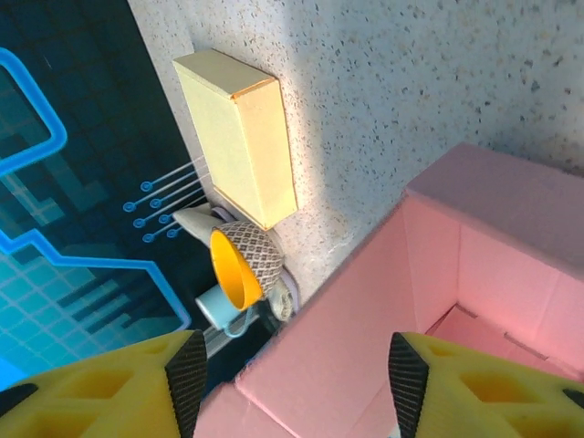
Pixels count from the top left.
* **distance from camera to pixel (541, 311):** 19.7 centimeters
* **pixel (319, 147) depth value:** 29.0 centimeters
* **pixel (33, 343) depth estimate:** 57.4 centimeters
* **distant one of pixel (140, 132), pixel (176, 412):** Pixel (140, 132)
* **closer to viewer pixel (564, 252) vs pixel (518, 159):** Pixel (564, 252)
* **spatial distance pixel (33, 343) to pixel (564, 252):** 71.4 centimeters
